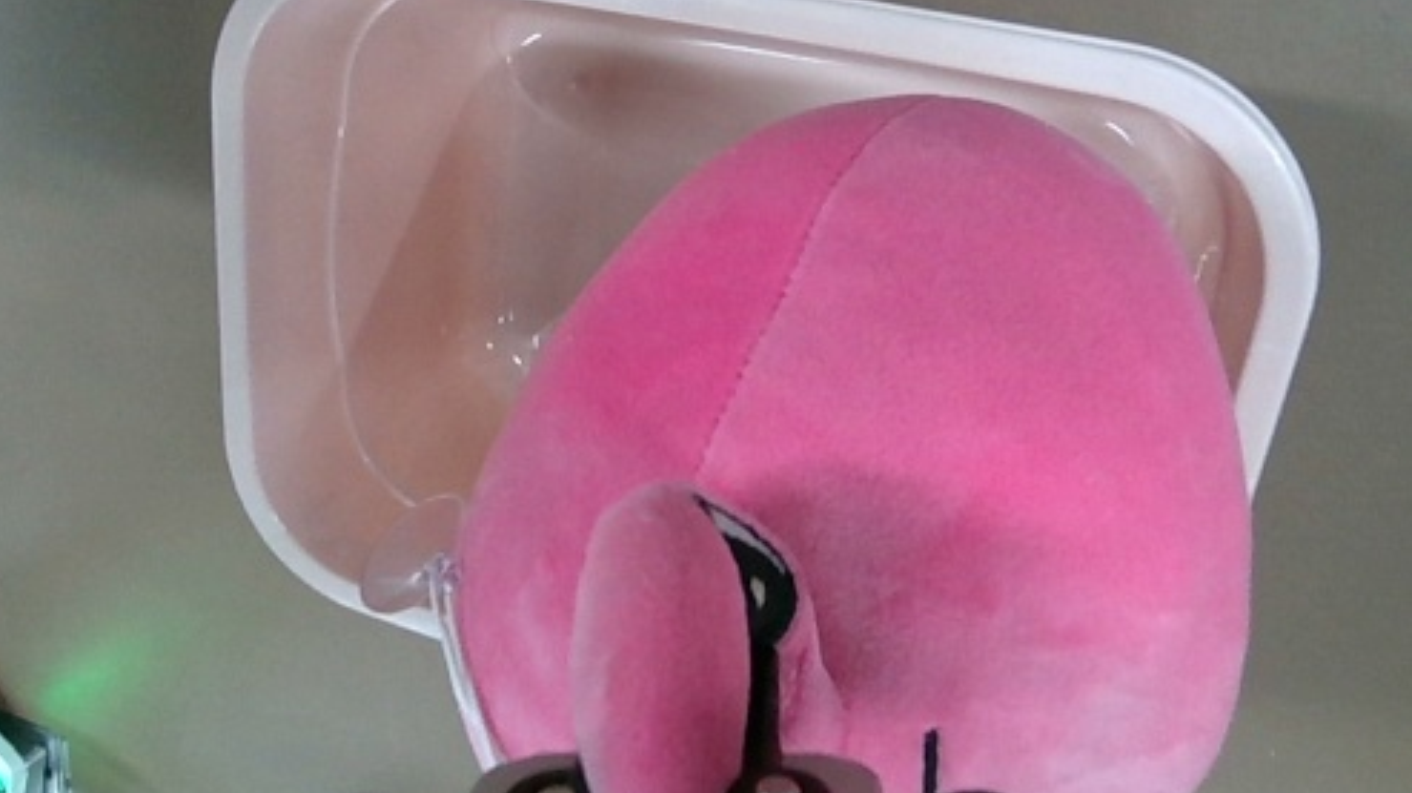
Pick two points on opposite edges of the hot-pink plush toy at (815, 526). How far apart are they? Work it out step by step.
True size ~ 13.5 cm
Opposite edges: (459, 634), (1230, 401)
Size in the image = sqrt((1230 - 459)**2 + (634 - 401)**2) = 805 px
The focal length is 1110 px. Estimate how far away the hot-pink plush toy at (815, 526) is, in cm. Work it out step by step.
Depth = focal length * true size / size in the image = 1110 * 13.5 / 805 = 18.6 cm
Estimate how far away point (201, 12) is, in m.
0.512
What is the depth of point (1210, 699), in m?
0.179
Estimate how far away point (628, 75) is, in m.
0.449
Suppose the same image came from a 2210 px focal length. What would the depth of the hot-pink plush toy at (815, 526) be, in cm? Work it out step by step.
Depth = focal length * true size / size in the image = 2210 * 13.5 / 805 = 37.1 cm
